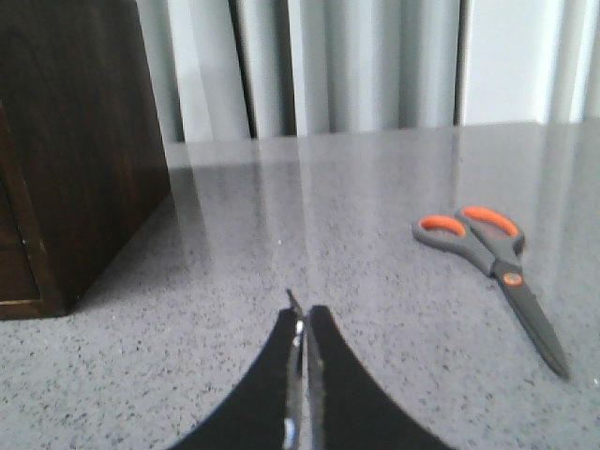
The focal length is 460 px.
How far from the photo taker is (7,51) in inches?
10.16

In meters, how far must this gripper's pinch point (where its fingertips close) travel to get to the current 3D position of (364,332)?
0.16

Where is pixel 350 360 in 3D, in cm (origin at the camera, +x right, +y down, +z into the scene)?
(0.9, 2.7, 8.7)

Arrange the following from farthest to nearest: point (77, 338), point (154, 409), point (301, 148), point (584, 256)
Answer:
point (301, 148)
point (584, 256)
point (77, 338)
point (154, 409)

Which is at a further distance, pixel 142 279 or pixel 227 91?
pixel 227 91

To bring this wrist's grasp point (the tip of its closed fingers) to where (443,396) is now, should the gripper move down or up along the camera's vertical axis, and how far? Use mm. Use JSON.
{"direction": "down", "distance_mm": 54}

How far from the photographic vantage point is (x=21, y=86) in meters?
0.27

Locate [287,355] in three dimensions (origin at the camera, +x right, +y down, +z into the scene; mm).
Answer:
(-3, 27, 89)

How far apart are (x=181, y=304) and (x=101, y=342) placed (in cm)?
5.3

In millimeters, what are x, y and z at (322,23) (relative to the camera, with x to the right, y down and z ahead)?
(29, -287, 693)

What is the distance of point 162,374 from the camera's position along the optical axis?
24.8 cm

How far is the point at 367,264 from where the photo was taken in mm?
340

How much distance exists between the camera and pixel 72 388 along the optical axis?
0.796ft

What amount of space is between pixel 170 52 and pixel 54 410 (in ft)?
2.02

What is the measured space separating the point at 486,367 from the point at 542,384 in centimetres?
2.6

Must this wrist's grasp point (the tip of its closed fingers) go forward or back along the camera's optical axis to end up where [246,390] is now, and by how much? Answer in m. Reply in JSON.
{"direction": "back", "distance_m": 0.040}

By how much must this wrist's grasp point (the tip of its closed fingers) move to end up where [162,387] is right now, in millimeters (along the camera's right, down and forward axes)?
(-73, 57, 121)

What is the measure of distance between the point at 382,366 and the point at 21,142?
0.24 metres

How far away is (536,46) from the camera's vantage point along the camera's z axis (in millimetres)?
684

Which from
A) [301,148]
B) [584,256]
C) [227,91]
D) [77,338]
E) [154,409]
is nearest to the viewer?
[154,409]

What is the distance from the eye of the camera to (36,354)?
10.67 inches

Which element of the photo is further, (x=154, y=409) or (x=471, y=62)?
(x=471, y=62)

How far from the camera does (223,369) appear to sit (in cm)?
24.7

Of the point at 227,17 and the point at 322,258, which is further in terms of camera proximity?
the point at 227,17

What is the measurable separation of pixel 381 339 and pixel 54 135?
0.24 meters

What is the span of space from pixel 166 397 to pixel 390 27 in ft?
2.05

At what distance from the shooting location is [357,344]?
258mm
